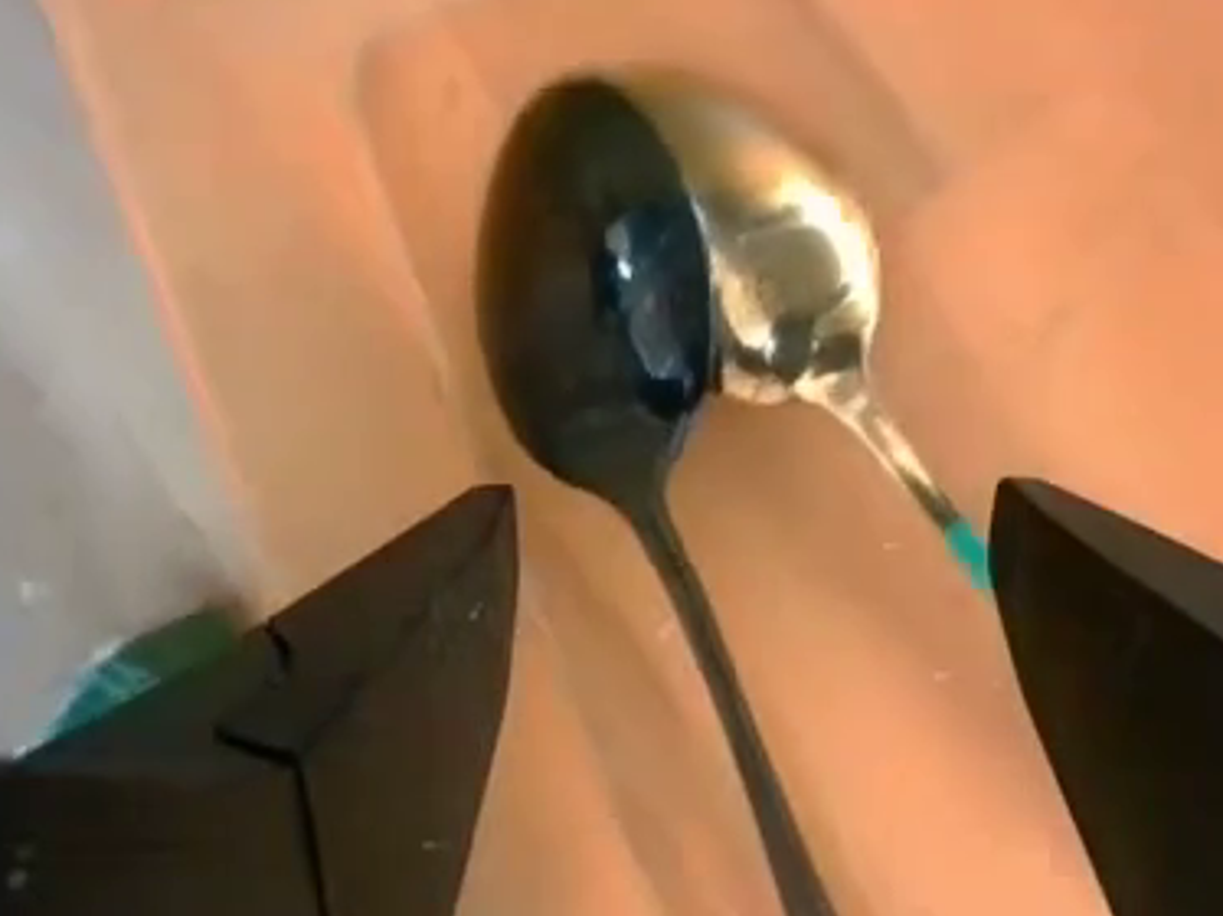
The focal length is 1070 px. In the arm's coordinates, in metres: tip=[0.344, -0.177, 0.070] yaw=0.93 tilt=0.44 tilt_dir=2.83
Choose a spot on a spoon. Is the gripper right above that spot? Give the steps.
Spoon: at (789, 230)
Where the gripper would land: (805, 493)
Gap right in the picture ~ -0.001 m
Gap up in the picture ~ 0.042 m
Picture right, in the arm's axes = (cos(yaw), sin(yaw)) = (cos(0.93), sin(0.93)) = (0.598, 0.802)
Picture up, in the arm's axes = (-sin(yaw), cos(yaw)) = (-0.802, 0.598)
Move = gap right * picture right + gap up * picture up = -0.001 * (0.598, 0.802) + 0.042 * (-0.802, 0.598) = (-0.034, 0.024) m
Goal = tip + move = (0.344, -0.177) + (-0.034, 0.024) = (0.310, -0.153) m
Length of the move = sqrt((-0.034)**2 + 0.024**2) = 0.042 m
Lined up (within 0.02 m)? 0.042 >= 0.02, so no
